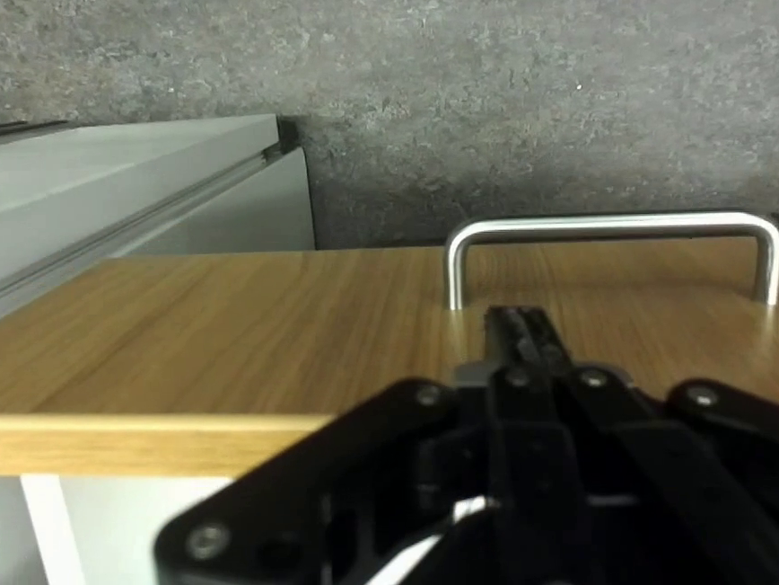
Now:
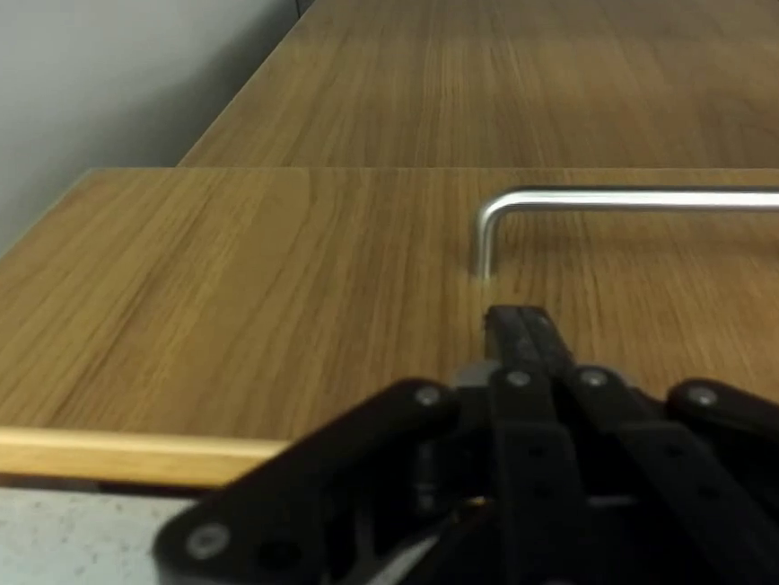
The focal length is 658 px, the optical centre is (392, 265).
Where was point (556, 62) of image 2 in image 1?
hidden
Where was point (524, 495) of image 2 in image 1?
on the gripper
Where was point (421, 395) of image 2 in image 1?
on the gripper
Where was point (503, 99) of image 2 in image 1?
hidden
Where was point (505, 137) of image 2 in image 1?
hidden
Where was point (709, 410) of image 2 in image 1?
on the gripper
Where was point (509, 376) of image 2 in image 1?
on the gripper
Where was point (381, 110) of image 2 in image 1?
hidden
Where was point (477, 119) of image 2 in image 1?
hidden
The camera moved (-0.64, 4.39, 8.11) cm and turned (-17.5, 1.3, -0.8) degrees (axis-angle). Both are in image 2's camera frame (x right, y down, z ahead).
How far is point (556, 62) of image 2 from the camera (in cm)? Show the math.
In image 1: hidden, so can't triangulate
Depth ~ 49.6 cm
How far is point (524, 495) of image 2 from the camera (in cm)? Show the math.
In image 1: it moves with the camera, so can't triangulate
Depth ~ 8.8 cm
